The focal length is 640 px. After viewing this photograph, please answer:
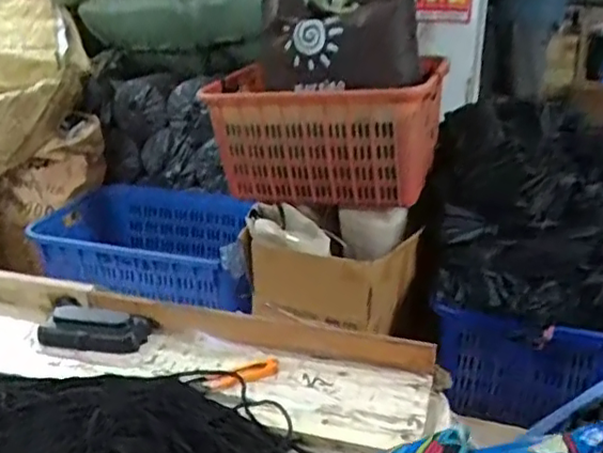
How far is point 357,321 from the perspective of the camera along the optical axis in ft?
4.836

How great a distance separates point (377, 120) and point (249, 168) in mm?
360

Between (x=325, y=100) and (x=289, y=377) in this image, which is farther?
(x=325, y=100)

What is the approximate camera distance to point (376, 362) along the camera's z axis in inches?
24.00

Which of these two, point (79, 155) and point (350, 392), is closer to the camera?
point (350, 392)

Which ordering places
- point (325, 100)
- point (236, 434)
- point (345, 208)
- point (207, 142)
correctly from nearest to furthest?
point (236, 434)
point (325, 100)
point (345, 208)
point (207, 142)

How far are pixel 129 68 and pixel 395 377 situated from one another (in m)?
1.722

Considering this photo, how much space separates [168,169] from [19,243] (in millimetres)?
500

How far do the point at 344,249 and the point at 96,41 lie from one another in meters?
1.137

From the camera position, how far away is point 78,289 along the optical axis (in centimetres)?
69.0

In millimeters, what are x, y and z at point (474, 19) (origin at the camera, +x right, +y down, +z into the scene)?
(414, -497, 1525)

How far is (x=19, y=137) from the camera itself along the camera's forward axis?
1.821 metres

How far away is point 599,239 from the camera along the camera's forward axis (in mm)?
1520

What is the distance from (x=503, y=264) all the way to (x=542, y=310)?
0.435 ft

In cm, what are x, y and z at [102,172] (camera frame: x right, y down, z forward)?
(-63.9, -17.3, 203.7)

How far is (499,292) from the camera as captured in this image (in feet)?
4.777

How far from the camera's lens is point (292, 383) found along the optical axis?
23.30 inches

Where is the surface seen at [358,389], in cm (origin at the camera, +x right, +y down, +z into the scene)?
(5.2, 14.9, 58.2)

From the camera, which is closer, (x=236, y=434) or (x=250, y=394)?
(x=236, y=434)

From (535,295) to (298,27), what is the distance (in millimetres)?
806

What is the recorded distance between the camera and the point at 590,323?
4.958 ft

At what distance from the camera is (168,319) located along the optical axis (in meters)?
0.666

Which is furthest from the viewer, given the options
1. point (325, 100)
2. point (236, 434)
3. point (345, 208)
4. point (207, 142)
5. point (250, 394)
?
point (207, 142)
